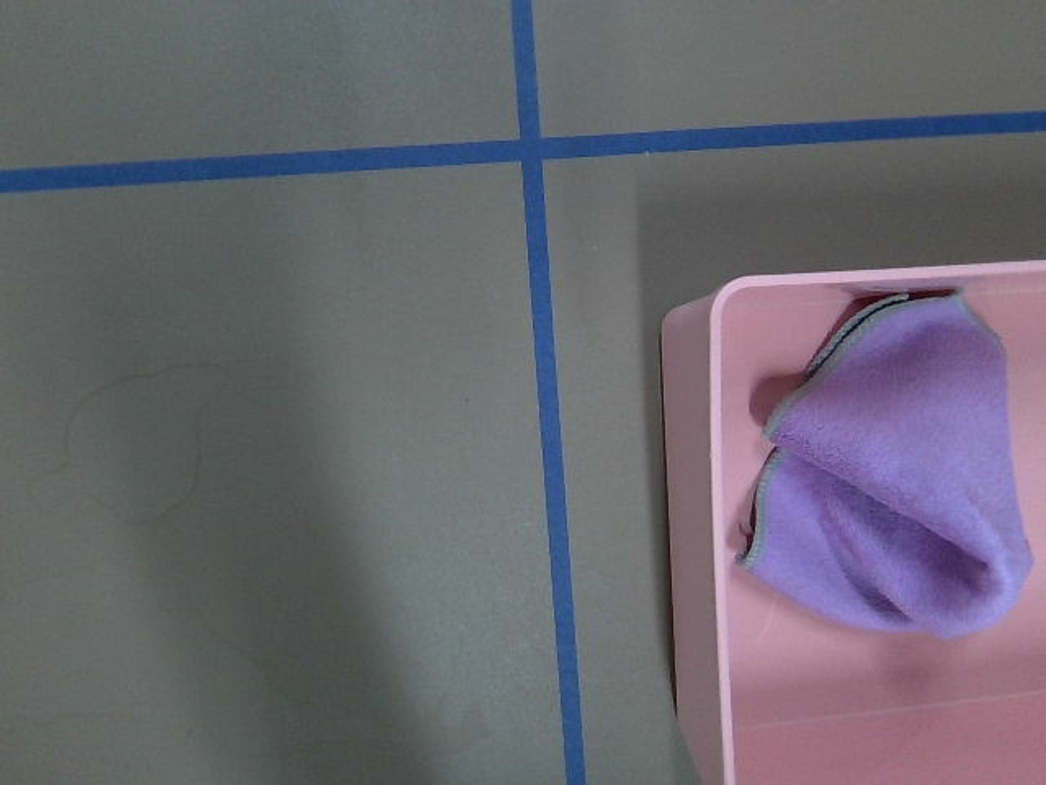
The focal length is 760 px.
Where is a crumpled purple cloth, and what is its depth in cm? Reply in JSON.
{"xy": [889, 491], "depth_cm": 33.2}
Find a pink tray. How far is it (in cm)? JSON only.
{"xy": [695, 542], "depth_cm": 32.5}
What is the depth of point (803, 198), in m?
0.377
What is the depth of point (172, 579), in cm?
36.6
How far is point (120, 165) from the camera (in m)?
0.346
